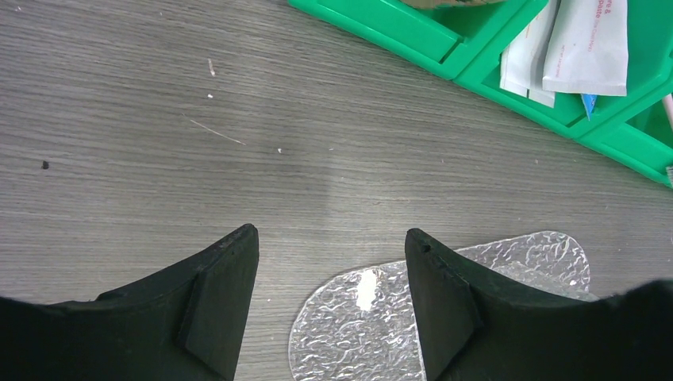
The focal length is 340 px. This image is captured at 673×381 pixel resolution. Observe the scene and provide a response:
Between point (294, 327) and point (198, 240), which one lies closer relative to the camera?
point (198, 240)

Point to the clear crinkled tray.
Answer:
[524,254]

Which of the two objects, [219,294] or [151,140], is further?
[151,140]

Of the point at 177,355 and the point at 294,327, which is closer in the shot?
the point at 177,355

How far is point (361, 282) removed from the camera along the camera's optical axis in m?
0.265

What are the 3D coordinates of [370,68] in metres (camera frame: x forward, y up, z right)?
(0.246, 0.089, 0.024)

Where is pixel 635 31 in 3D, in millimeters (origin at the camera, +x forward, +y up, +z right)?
(227, 108, 200)

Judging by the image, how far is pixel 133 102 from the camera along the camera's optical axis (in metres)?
0.206

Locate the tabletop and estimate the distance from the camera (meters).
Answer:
[239,119], 0.225 meters

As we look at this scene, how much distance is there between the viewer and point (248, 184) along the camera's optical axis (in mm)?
232

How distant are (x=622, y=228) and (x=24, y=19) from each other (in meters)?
0.503

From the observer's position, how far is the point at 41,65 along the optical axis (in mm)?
191

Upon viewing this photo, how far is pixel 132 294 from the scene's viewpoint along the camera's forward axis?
0.245ft

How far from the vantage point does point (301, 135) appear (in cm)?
23.8

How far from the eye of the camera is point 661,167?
289 mm

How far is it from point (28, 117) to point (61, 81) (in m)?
0.027

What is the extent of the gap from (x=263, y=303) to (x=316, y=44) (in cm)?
18.5

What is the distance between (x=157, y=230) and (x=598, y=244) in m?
0.393

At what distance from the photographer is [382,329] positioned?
10.90 inches
